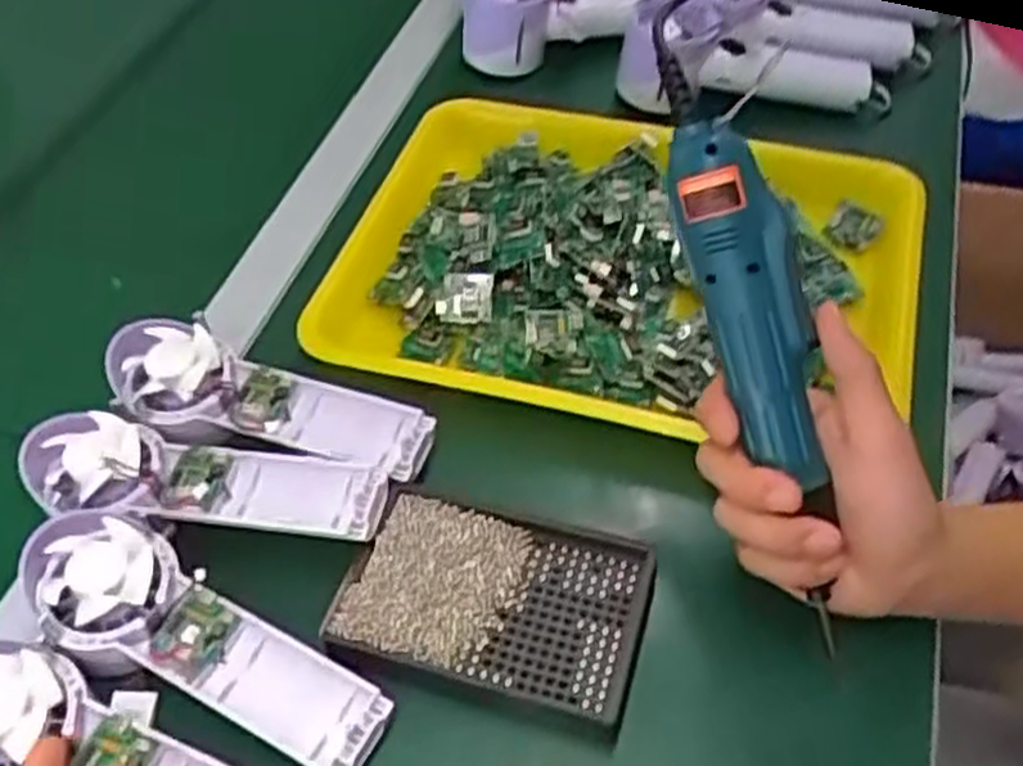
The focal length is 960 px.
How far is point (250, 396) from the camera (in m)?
0.499
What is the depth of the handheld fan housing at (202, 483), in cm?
47.5
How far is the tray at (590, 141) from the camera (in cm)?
59.3
